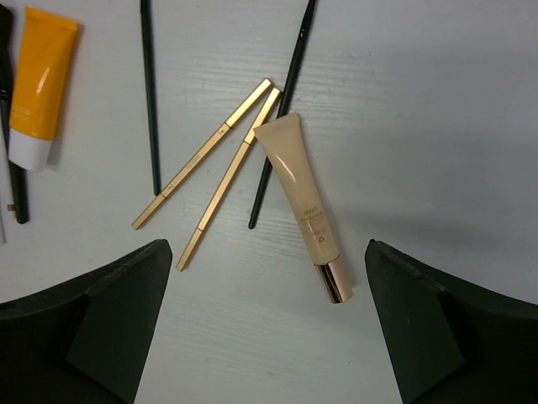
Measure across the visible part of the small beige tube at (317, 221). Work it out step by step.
Actual size ~ 12.5 cm
Opposite edges: (275, 120), (349, 298)
Apparent size = sqrt((349 - 275)**2 + (298 - 120)**2) = 193 px
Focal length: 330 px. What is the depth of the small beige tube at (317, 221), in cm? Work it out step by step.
Depth = focal length * actual size / apparent size = 330 * 12.5 / 193 = 21.4 cm
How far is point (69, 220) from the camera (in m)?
0.279
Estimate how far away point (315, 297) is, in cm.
23.6
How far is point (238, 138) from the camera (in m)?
0.227
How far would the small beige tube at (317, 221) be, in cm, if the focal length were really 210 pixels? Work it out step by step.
Depth = focal length * actual size / apparent size = 210 * 12.5 / 193 = 13.6 cm
